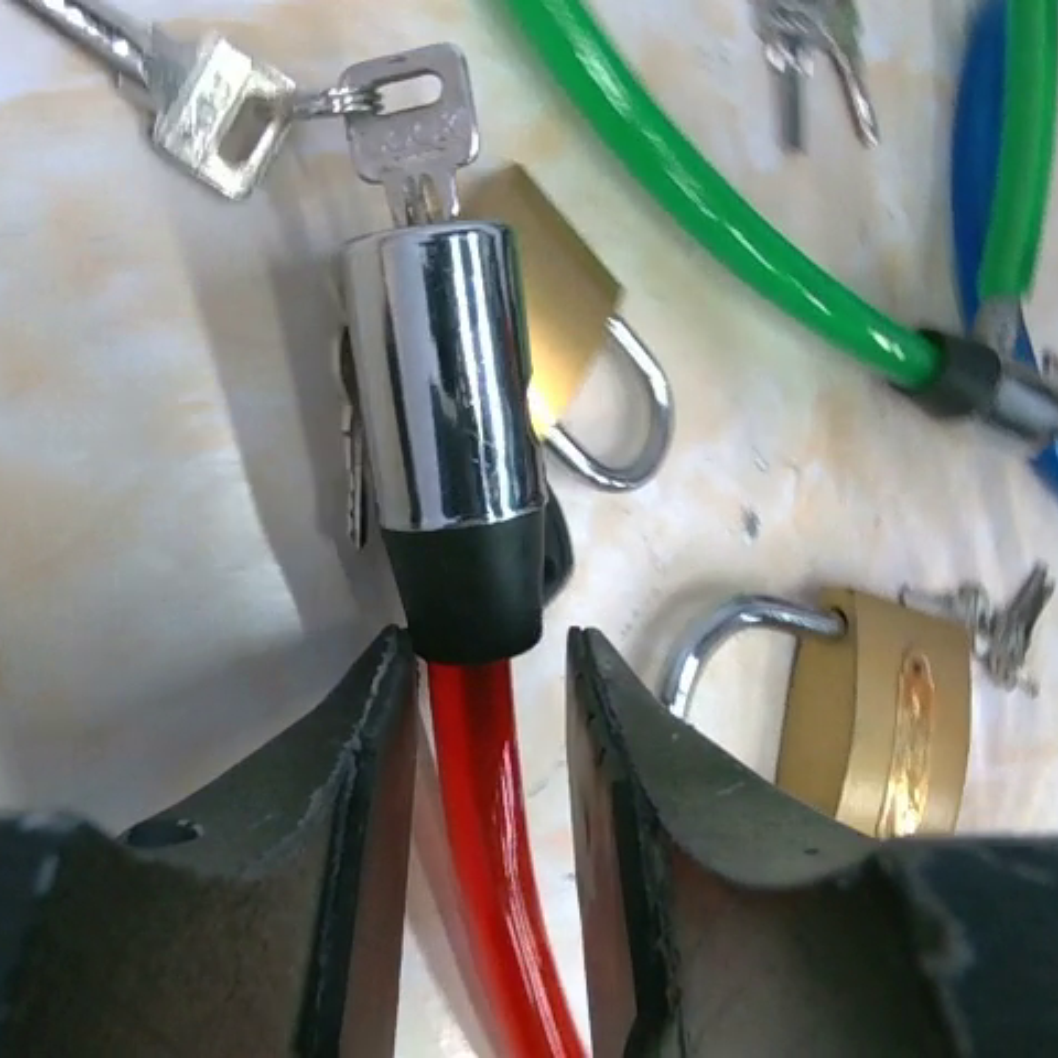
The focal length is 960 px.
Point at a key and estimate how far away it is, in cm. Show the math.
Pixel: (411, 142)
Endpoints: (348, 145), (477, 127)
Size in the image = sqrt((477 - 348)**2 + (145 - 127)**2) = 130 px
Actual size ~ 1.8 cm
Distance = focal length * actual size / size in the image = 960 * 1.8 / 130 = 13.3 cm
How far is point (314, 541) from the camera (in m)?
0.15
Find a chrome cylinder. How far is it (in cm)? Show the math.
Pixel: (428, 276)
Endpoints: (423, 225), (461, 525)
Size in the image = sqrt((461 - 423)**2 + (525 - 225)**2) = 302 px
Actual size ~ 4.0 cm
Distance = focal length * actual size / size in the image = 960 * 4.0 / 302 = 12.7 cm
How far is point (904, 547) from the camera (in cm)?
24.4
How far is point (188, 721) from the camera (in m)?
0.14
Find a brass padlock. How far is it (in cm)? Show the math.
Pixel: (571, 292)
Endpoints: (485, 177), (642, 483)
Size in the image = sqrt((642 - 485)**2 + (483 - 177)**2) = 344 px
Actual size ~ 6.4 cm
Distance = focal length * actual size / size in the image = 960 * 6.4 / 344 = 17.9 cm
